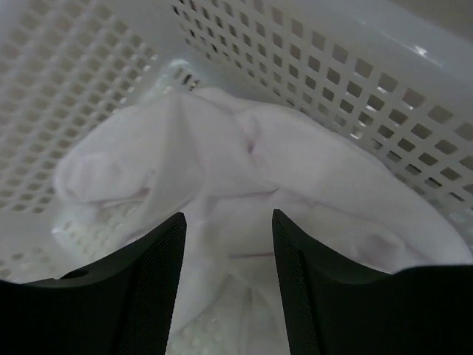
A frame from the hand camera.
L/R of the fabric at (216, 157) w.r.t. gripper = left
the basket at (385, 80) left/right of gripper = right
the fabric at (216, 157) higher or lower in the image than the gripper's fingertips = higher
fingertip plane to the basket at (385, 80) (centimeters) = 1.9
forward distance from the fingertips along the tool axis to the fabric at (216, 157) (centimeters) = 7.0
